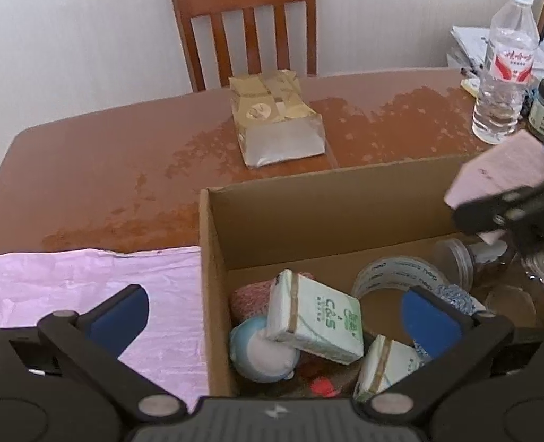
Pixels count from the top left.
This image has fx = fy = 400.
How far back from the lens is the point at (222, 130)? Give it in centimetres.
50.5 cm
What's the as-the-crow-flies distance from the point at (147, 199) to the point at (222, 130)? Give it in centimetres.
14.3 cm
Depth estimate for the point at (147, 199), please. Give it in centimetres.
42.8 cm
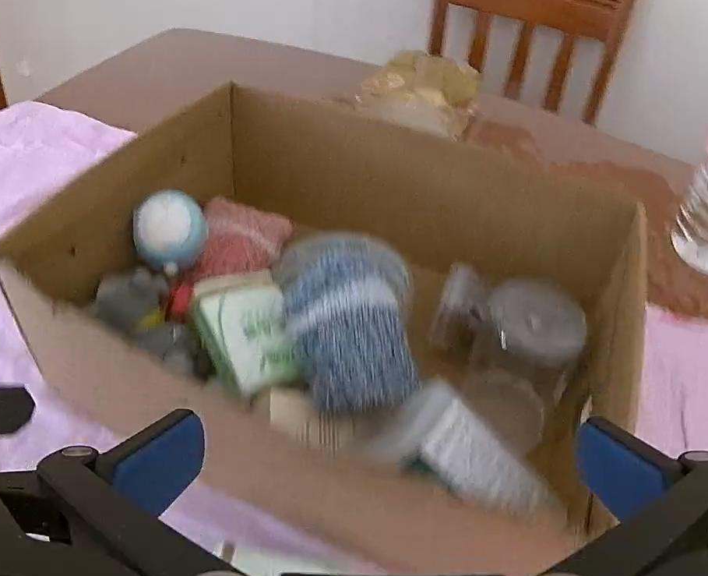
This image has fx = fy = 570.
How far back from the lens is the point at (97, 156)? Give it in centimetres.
48.2 cm
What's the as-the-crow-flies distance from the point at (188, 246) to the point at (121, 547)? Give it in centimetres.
27.0 cm
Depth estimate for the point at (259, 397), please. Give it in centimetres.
25.5 cm
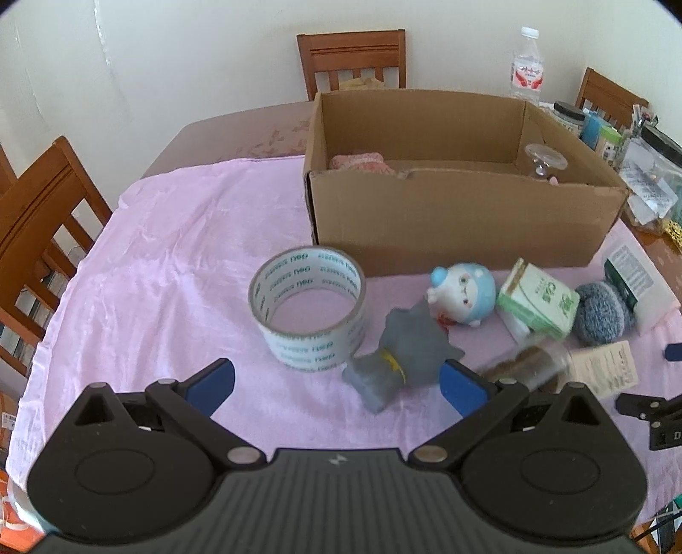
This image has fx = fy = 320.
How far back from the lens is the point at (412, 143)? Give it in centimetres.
38.1 cm
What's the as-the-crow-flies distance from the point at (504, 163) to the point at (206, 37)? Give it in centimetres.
109.8 cm
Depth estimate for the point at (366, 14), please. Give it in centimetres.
80.3 cm
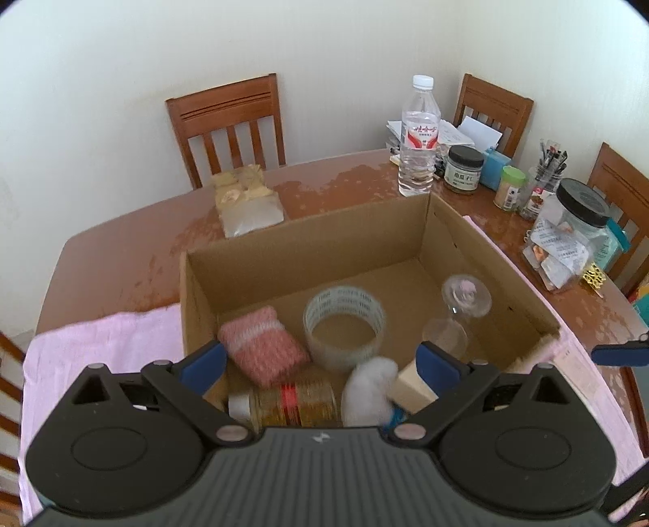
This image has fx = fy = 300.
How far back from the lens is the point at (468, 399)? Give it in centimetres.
6.9 cm
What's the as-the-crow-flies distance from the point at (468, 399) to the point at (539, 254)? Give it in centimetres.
41.2 cm
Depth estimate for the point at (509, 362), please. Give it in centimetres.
26.1 cm
